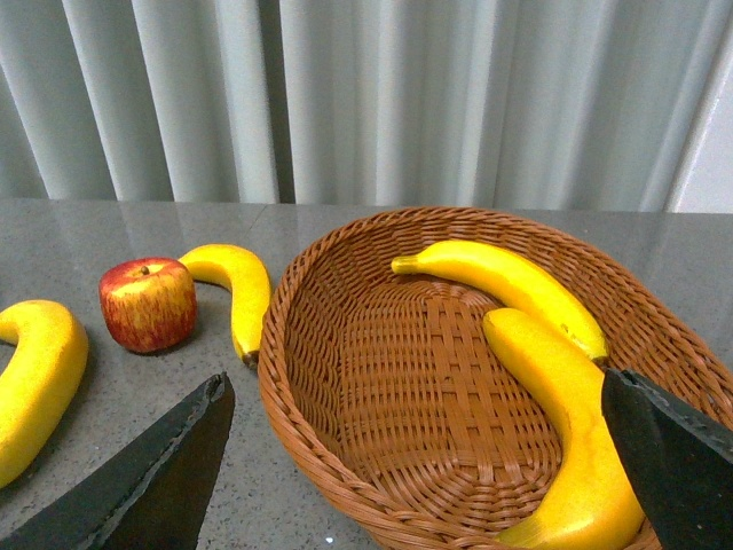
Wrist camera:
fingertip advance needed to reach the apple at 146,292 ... 206 millimetres
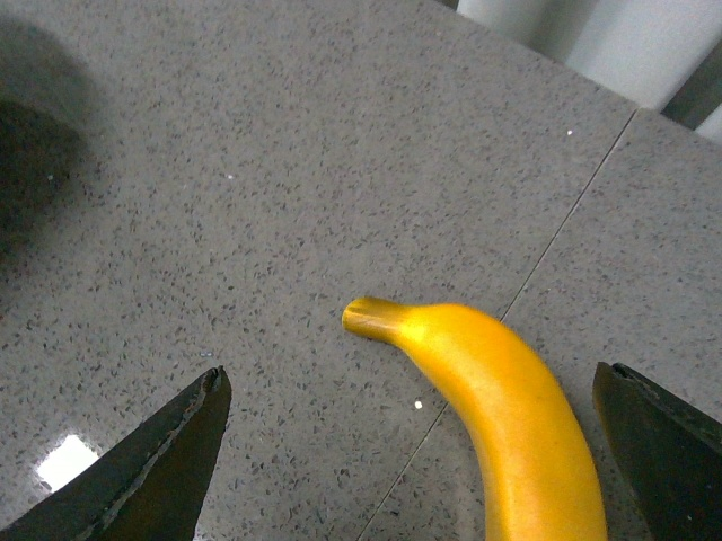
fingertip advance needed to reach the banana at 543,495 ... 13 millimetres
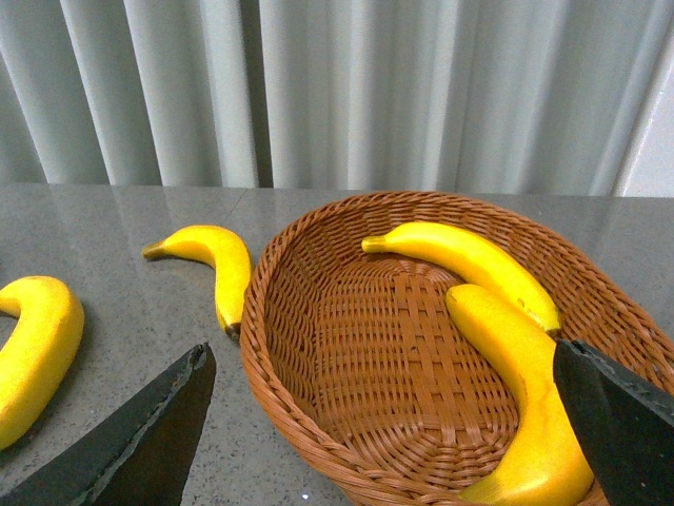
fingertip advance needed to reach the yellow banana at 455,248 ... 264 millimetres
